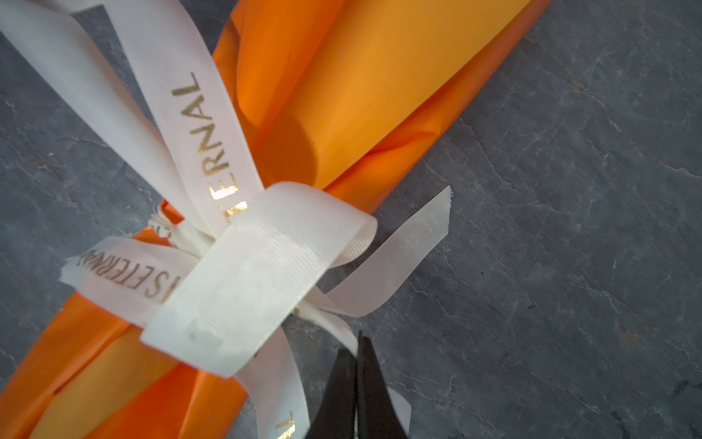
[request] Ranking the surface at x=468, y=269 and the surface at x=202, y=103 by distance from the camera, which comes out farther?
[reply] The surface at x=468, y=269.
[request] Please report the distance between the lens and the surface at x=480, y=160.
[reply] 183 millimeters.
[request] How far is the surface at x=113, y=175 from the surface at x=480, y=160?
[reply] 249 millimeters.
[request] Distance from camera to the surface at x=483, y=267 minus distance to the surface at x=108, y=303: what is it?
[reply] 91 millimeters.
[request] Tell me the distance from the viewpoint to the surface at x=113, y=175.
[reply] 158 millimeters.
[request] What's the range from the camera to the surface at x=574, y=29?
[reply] 203 millimeters.
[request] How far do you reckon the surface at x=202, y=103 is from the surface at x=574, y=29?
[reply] 283 millimeters.
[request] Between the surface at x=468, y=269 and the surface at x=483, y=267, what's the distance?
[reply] 11 millimeters.
